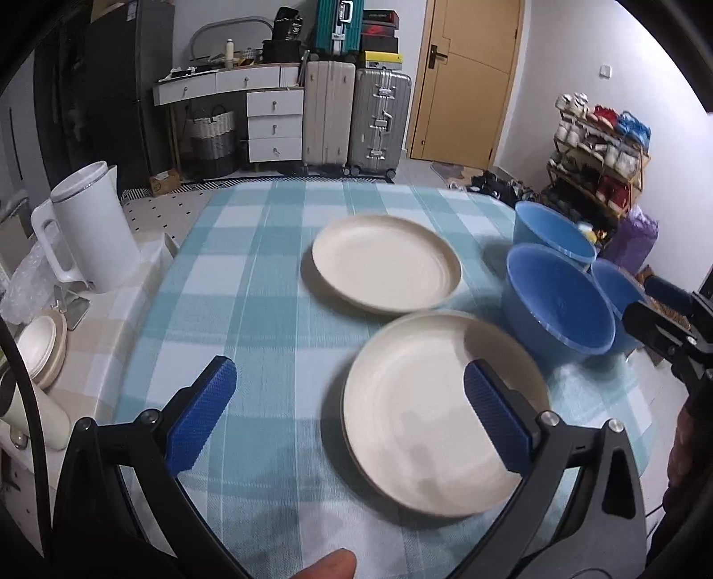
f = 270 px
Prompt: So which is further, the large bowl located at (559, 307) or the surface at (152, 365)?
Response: the large bowl located at (559, 307)

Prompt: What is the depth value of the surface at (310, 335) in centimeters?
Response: approx. 33.2 cm

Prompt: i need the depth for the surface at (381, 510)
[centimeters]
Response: approx. 18.3 cm

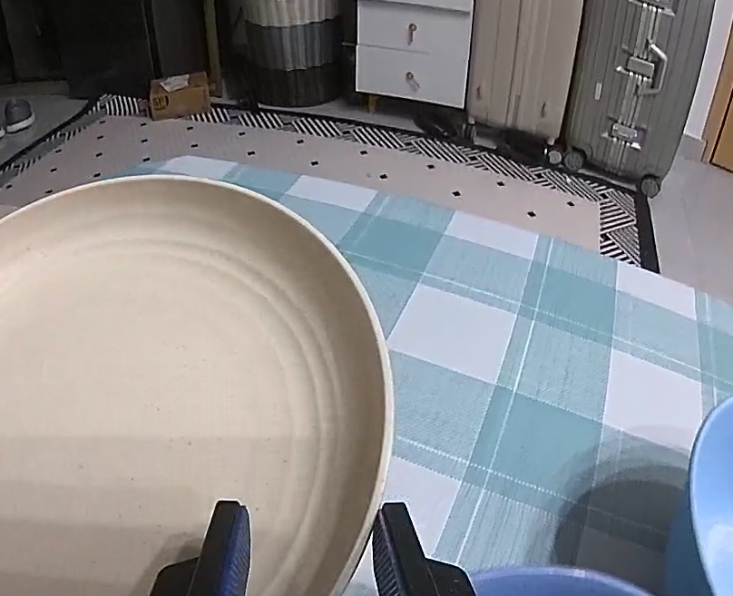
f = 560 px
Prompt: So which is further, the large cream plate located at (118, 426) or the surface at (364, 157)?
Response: the surface at (364, 157)

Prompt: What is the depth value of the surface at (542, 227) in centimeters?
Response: approx. 149.2 cm

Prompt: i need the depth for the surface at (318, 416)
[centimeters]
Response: approx. 16.2 cm

